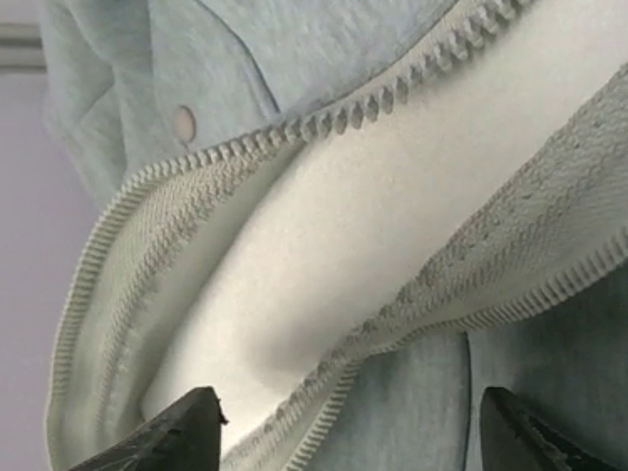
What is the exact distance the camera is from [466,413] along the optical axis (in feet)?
0.519

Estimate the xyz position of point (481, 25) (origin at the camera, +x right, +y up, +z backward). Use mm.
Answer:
(21, 25, -90)

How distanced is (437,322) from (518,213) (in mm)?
40

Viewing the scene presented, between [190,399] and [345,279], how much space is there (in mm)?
36

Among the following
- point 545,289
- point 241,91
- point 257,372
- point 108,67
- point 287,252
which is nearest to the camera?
point 545,289

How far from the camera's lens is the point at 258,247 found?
0.475 feet

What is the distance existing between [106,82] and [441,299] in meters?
0.288

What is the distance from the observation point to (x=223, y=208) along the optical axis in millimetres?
145

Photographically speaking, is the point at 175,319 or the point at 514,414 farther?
the point at 175,319

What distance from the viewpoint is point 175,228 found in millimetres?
148

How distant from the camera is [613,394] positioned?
0.352 feet

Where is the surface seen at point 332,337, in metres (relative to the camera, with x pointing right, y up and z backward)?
(0.004, -0.021, -0.147)

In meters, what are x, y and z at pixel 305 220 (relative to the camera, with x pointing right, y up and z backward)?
(-0.001, 0.002, -0.130)

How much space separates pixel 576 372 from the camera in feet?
0.393

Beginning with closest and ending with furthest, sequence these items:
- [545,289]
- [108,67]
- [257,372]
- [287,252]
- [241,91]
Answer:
1. [545,289]
2. [287,252]
3. [257,372]
4. [241,91]
5. [108,67]

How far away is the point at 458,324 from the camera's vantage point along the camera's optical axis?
128 mm

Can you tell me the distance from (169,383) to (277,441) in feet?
0.105

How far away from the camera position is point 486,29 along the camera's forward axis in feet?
0.291

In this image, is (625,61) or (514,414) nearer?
(625,61)

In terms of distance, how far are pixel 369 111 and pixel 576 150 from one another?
3.0cm

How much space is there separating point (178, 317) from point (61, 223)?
1.590 ft

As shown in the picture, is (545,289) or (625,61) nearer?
(625,61)

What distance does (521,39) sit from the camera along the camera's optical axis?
8.7cm
